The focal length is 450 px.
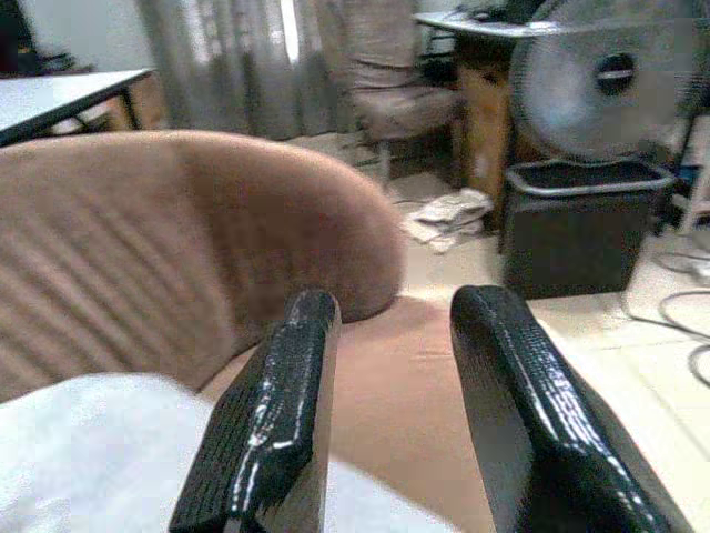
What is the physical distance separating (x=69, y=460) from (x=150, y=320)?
272 millimetres

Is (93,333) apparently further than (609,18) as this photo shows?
No

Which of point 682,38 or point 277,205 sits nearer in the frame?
point 277,205

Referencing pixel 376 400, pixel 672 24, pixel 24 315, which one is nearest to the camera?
pixel 24 315

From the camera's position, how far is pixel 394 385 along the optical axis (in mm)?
583

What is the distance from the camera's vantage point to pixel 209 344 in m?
0.640

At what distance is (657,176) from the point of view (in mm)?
1160

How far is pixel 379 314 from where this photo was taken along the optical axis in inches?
29.38

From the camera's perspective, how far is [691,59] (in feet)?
3.331

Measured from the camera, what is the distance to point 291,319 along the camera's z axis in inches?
3.24

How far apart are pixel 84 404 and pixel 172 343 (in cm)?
23.8

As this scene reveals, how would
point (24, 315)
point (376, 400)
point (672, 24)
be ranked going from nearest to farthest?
point (24, 315)
point (376, 400)
point (672, 24)

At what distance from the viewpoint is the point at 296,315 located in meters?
0.082

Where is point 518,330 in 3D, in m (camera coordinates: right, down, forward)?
(0.026, 0.010, 0.073)

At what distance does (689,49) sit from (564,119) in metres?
0.282

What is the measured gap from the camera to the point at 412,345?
25.88 inches

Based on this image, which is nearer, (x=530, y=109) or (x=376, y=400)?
(x=376, y=400)

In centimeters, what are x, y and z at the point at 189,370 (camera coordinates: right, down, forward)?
(-23.2, 14.2, 61.8)

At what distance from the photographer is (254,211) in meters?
0.640

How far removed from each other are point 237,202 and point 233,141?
3.64 inches

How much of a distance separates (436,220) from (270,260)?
1004 mm

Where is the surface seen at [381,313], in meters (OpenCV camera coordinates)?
(0.037, 0.078, 0.749)

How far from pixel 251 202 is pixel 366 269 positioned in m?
0.197
